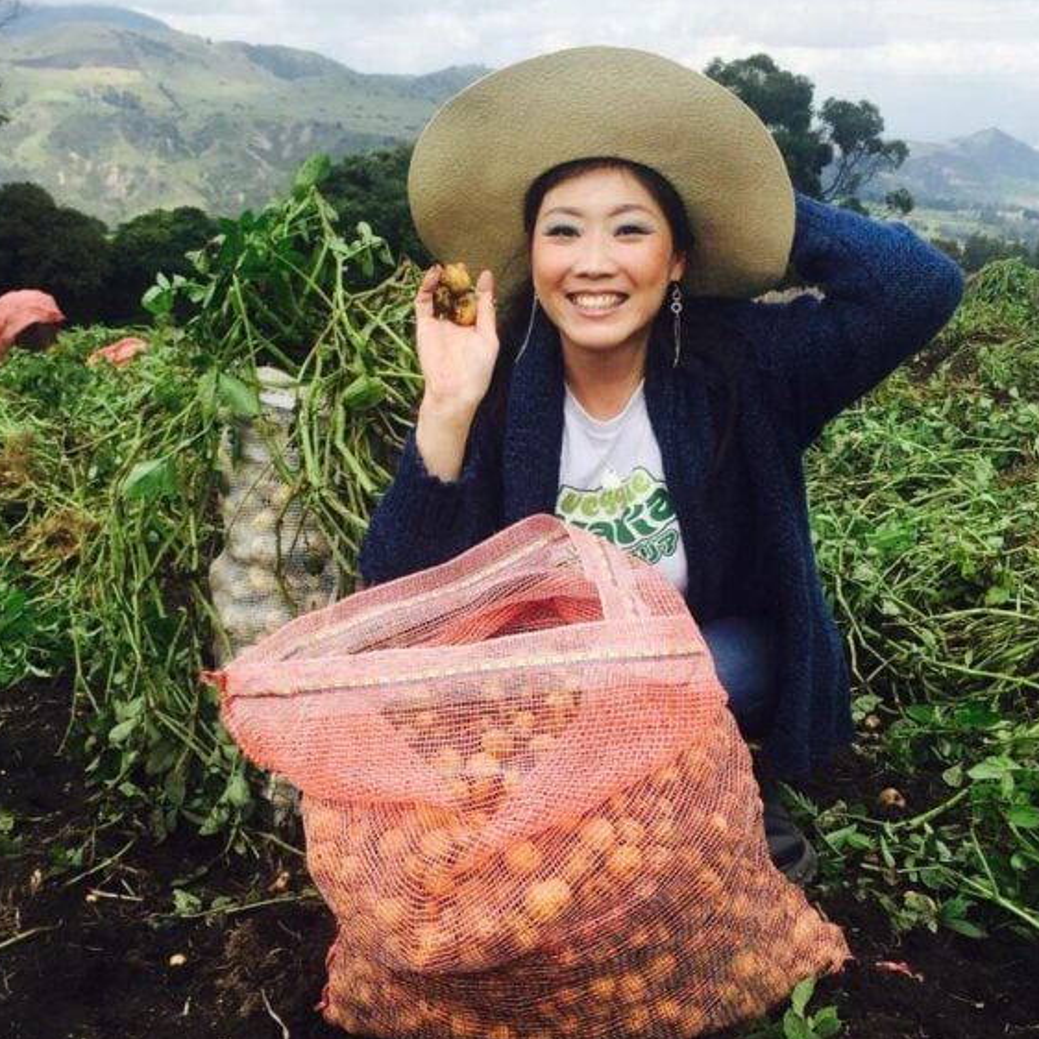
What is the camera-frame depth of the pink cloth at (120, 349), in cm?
488.7
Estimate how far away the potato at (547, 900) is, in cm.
125.6
